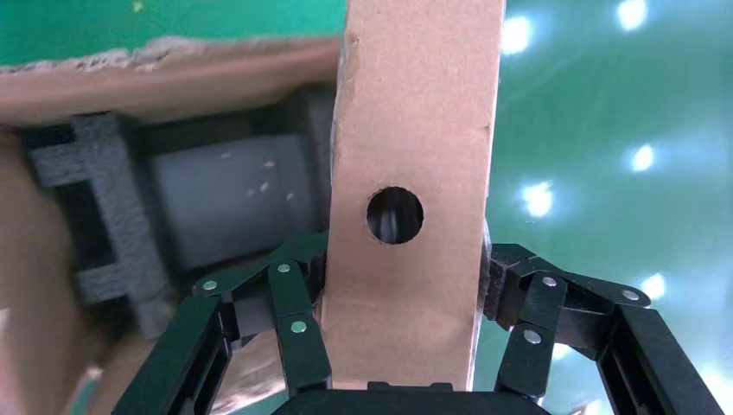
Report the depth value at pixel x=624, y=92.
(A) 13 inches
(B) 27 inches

B

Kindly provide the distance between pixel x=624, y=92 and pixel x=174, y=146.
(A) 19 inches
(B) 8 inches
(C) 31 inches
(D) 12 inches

C

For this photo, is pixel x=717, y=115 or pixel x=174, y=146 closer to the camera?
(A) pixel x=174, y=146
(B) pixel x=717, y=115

A

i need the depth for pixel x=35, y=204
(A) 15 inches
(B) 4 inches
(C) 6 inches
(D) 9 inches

A

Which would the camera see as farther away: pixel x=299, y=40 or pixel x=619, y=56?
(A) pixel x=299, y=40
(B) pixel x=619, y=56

B

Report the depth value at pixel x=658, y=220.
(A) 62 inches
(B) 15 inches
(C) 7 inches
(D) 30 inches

D

